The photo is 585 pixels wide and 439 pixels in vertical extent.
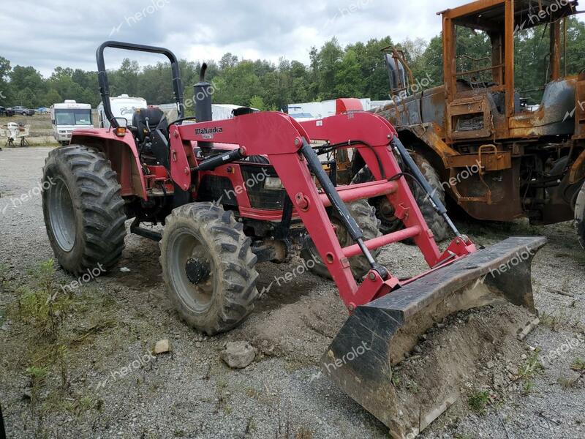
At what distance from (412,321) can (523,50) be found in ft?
15.2

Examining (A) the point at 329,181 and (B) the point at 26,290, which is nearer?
(A) the point at 329,181

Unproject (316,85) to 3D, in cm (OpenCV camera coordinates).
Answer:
(268, -1469, 4922)

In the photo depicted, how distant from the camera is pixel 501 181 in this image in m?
5.61

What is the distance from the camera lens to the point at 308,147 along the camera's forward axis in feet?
9.56

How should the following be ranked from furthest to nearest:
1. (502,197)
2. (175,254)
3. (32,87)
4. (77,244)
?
1. (32,87)
2. (502,197)
3. (77,244)
4. (175,254)

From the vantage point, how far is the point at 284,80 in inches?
2137

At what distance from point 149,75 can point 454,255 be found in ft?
151

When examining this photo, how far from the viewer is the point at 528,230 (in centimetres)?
643

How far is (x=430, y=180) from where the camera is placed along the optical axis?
5828 mm

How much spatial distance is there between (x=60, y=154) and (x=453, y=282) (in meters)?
3.84

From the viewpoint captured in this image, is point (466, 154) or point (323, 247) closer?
point (323, 247)

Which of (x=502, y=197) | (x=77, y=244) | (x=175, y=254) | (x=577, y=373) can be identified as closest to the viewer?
(x=577, y=373)

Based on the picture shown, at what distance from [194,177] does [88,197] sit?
0.99 m

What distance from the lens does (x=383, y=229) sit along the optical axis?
249 inches

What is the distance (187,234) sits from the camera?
3498mm

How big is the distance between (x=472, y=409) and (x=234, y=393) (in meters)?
1.38

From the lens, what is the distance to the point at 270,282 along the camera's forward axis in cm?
454

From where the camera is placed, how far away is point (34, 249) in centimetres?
577

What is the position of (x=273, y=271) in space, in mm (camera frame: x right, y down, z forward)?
(-208, 554, 4832)

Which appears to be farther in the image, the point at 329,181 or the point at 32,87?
the point at 32,87

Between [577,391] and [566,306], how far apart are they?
4.67 feet

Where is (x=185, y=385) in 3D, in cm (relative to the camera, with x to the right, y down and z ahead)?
(-67, 104, 281)
